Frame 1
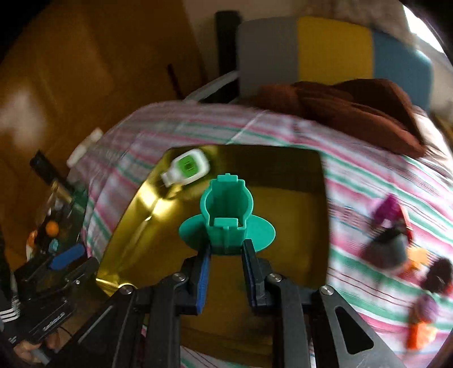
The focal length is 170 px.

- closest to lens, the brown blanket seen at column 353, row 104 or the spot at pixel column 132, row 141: brown blanket seen at column 353, row 104
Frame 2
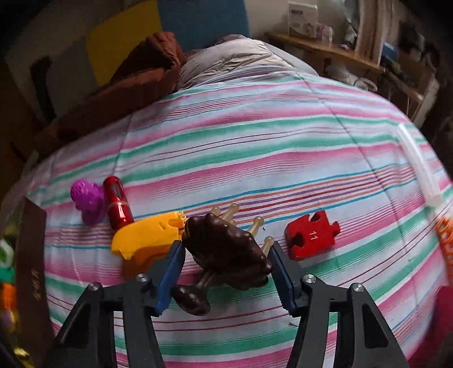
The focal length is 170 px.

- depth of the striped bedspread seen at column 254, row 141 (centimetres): 19.4
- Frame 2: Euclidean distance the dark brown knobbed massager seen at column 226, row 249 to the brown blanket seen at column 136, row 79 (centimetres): 30.8
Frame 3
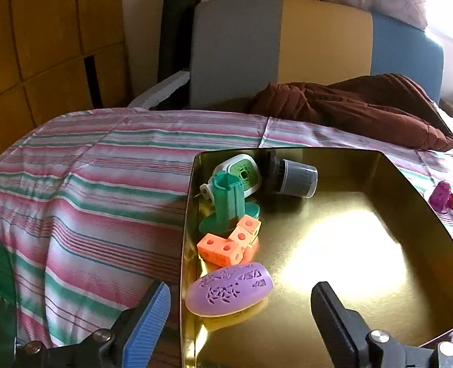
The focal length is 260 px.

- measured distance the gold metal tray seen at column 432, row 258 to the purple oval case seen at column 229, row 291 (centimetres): 24.4
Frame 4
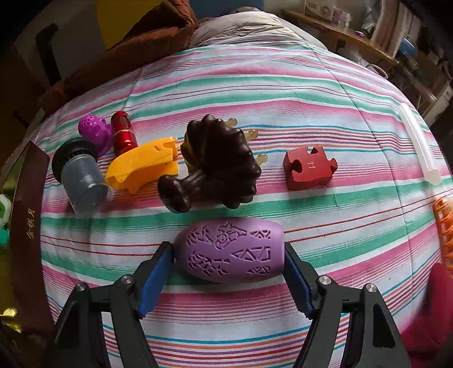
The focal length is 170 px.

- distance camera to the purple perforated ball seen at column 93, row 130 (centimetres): 14.5
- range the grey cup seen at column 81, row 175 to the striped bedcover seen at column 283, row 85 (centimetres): 24.8
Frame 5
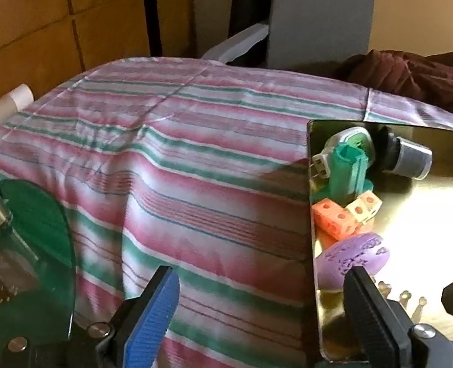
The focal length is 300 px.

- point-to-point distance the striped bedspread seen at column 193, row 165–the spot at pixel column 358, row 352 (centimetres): 28.5
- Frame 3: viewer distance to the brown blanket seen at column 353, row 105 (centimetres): 51.4
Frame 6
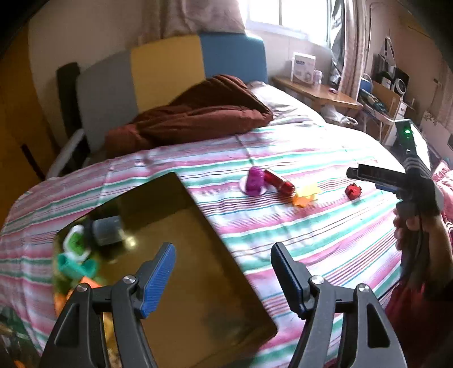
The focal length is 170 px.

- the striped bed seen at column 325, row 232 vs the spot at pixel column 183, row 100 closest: striped bed seen at column 325, row 232
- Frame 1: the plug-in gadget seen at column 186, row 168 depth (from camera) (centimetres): 28.7
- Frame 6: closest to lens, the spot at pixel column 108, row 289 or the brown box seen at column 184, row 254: spot at pixel column 108, row 289
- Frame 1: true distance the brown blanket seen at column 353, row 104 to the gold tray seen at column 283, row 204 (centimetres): 35.0
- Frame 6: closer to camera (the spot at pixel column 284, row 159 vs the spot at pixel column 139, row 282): spot at pixel column 139, row 282
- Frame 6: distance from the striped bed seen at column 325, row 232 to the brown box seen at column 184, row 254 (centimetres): 24.0
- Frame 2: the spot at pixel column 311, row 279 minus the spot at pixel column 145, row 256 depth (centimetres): -6.1
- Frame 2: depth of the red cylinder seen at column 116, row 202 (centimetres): 14.8
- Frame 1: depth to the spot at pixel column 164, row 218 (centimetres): 28.8
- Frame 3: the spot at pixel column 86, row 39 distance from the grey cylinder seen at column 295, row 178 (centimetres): 122.2
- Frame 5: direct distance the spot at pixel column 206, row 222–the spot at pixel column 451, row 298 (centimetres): 23.8
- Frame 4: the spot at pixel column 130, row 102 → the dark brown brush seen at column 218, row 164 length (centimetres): 20.0
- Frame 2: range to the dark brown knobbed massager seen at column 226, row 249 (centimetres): 9.1
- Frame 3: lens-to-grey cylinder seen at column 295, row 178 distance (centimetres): 30.5
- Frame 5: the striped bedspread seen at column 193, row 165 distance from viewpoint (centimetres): 38.4
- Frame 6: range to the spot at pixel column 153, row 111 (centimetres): 56.5
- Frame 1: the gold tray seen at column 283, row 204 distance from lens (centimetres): 25.0
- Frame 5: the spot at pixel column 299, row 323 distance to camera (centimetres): 21.5
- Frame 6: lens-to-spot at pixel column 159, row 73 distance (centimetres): 68.5
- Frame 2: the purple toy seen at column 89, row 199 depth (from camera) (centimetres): 15.0
